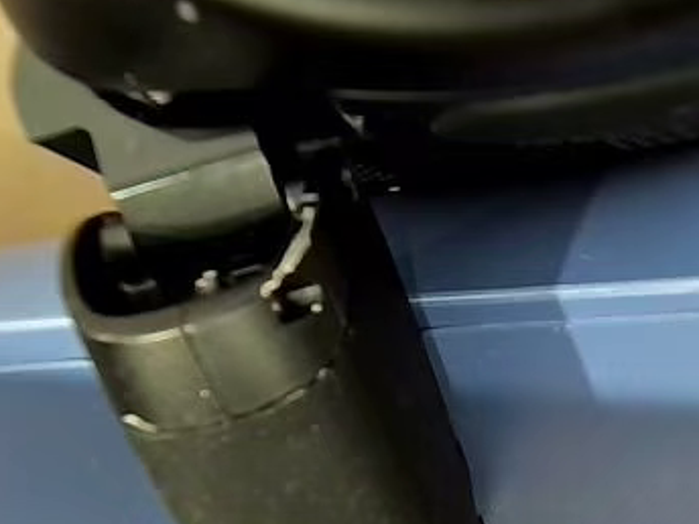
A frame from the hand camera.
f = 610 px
Q: Point (413, 423): less than 10 cm from camera? Return a boolean.
A: True
Q: I want to know how far point (287, 384) is from the camera. Report lengths in centimeters.
A: 5.4
Q: In this picture, how far from the camera is point (614, 366)? Report lengths in centimeters.
A: 7.4
Q: Along the camera's depth axis, how much farther is point (673, 506) than point (612, 106)? Report lengths in centimeters.
A: 2.5
Q: Report the depth value at point (592, 325). Report lengths in centimeters.
A: 7.2
Q: Depth reading at point (5, 348)? Report lengths in centimeters.
A: 8.9
